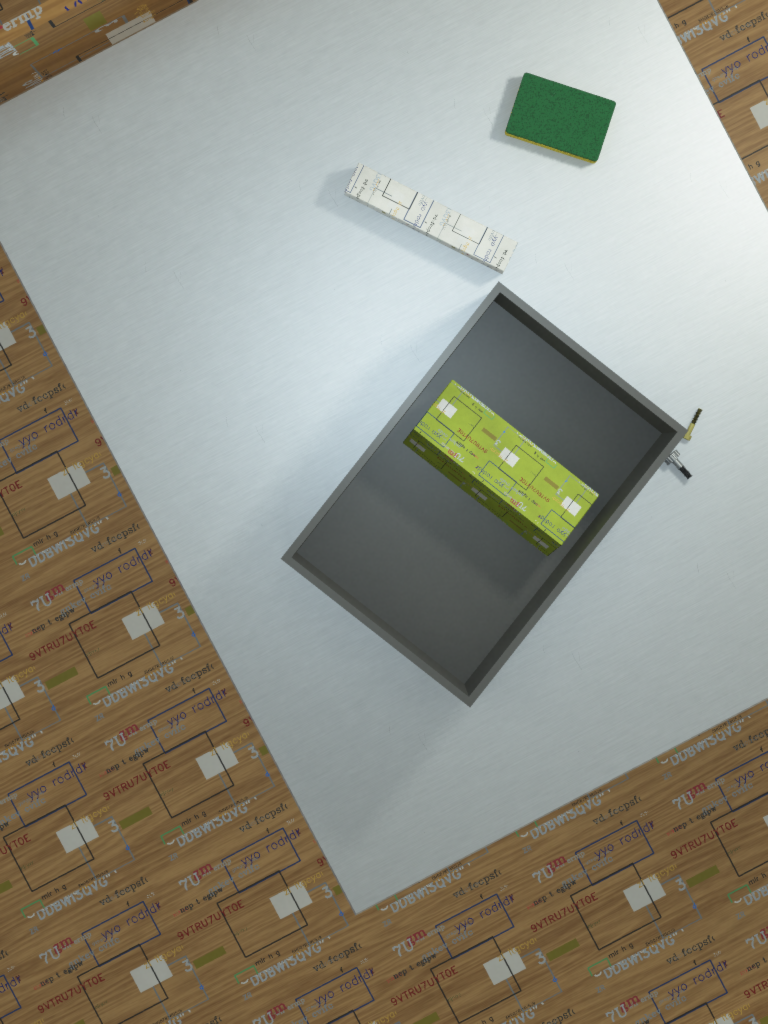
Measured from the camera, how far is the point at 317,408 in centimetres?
310.3

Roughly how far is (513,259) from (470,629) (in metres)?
0.424

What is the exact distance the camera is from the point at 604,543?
3.106m

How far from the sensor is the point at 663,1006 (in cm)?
379.4

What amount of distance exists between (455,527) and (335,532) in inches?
5.38

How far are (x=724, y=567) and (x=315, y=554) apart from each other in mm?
466

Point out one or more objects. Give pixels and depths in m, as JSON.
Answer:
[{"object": "sponge", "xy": [560, 118], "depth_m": 3.067}, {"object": "bolt", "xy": [677, 463], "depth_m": 3.091}]

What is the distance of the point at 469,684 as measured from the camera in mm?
3040

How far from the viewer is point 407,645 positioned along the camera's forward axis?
117.81 inches

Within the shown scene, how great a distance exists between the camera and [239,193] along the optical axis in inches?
121.98

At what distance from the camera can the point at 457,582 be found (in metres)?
3.104

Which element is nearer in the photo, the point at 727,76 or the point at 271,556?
the point at 271,556

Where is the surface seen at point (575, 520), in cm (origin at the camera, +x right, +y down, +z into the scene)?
(21.3, 0.9, 302.4)

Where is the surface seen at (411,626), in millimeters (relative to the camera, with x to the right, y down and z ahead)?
(31, 130, 3105)

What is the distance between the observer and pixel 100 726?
12.423 feet

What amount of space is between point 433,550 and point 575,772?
11.86 inches

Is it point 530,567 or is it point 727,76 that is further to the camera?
point 727,76

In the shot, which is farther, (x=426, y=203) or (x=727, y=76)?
(x=727, y=76)
